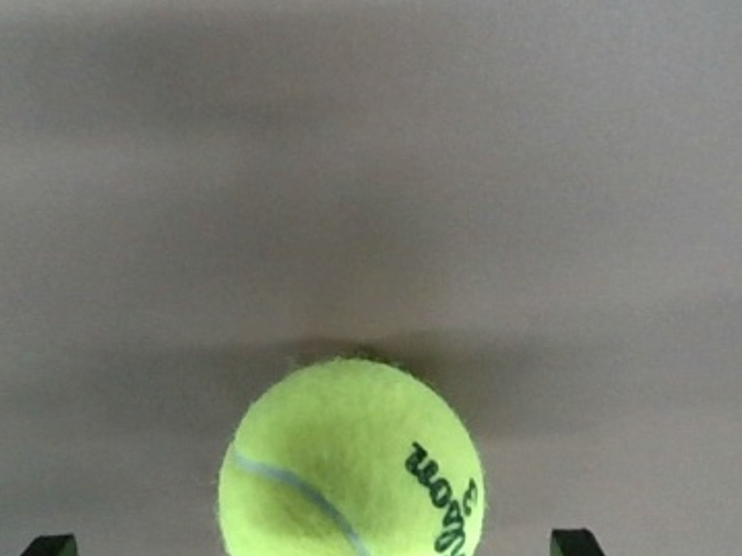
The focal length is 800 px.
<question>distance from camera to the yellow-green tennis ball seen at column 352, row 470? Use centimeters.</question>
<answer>Approx. 18.2 cm.</answer>
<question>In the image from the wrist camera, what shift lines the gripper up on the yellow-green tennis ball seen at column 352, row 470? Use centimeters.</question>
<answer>Right 0.7 cm / up 0.9 cm.</answer>
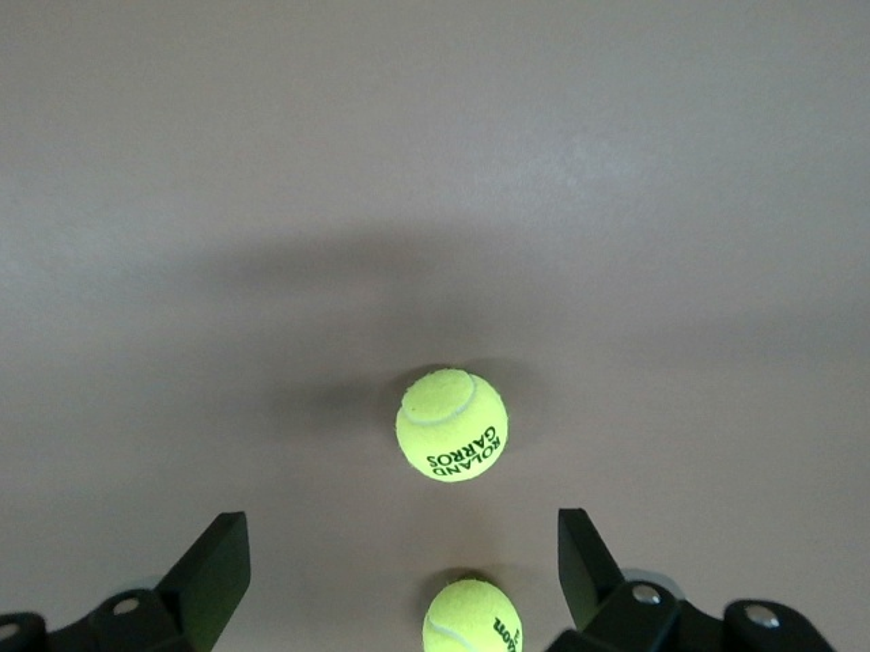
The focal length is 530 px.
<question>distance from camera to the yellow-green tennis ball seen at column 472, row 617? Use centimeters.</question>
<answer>Approx. 33.9 cm.</answer>
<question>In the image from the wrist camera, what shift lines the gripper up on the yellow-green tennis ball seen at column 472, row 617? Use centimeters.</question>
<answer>Right 3.4 cm / down 14.7 cm.</answer>
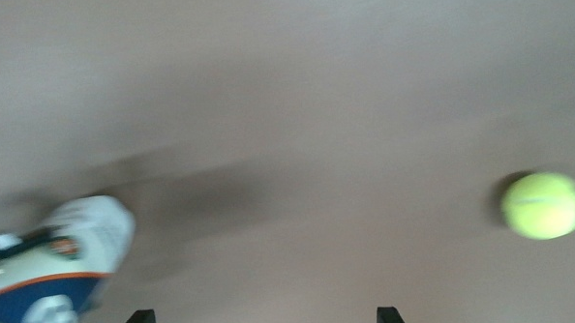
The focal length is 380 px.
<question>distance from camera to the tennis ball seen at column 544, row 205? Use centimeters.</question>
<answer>Approx. 37.1 cm.</answer>
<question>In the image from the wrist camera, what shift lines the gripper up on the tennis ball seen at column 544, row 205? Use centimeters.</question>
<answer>Right 26.5 cm / up 0.9 cm.</answer>
